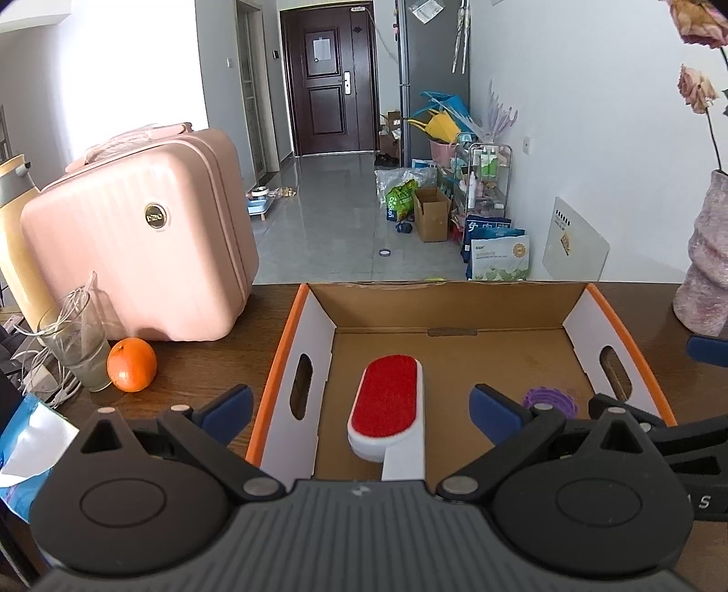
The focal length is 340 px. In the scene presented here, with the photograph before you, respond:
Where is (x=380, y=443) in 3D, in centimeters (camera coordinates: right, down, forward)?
(1.2, 9.0, 20.7)

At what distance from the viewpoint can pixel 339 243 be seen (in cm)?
222.4

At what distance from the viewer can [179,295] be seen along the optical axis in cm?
32.7

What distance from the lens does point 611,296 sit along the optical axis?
41.3 cm

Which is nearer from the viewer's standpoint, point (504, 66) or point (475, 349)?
point (475, 349)

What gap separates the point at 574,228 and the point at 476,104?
5.288 ft

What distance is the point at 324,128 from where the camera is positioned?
13.219ft

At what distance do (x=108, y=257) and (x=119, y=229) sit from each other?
0.044 metres

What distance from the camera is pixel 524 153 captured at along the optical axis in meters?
1.443

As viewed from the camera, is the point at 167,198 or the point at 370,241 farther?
the point at 370,241

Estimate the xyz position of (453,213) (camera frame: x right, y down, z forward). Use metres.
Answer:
(0.568, -0.558, 2.013)

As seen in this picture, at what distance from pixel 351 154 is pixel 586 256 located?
12.325 feet

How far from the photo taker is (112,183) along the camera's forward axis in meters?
0.243

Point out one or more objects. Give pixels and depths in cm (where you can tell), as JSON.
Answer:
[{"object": "cardboard box", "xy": [460, 301], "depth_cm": 35.3}, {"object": "purple cap", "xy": [548, 401]}, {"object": "lint brush", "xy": [389, 403], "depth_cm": 24.4}, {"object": "glass", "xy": [78, 346]}, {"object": "desk", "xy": [191, 383], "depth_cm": 33.4}, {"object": "pink case", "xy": [146, 246], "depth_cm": 28.8}]

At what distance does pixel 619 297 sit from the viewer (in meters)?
0.409

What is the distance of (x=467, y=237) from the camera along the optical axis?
1789 millimetres

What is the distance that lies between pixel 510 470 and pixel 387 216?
8.077 feet

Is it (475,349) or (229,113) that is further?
(229,113)
